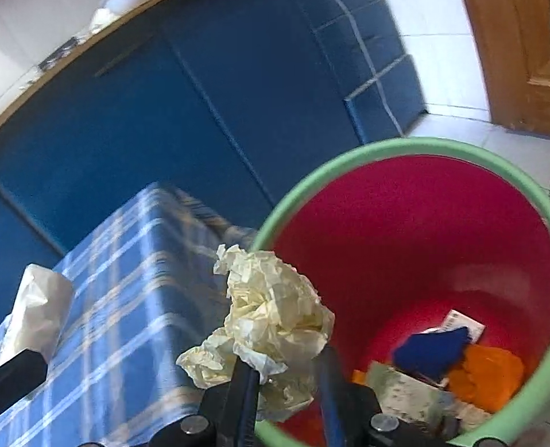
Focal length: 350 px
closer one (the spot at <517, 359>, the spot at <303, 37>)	the spot at <517, 359>
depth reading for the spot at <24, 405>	0.26 m
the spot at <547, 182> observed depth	0.78 m
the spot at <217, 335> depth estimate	0.12 m
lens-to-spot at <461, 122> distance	1.14 m
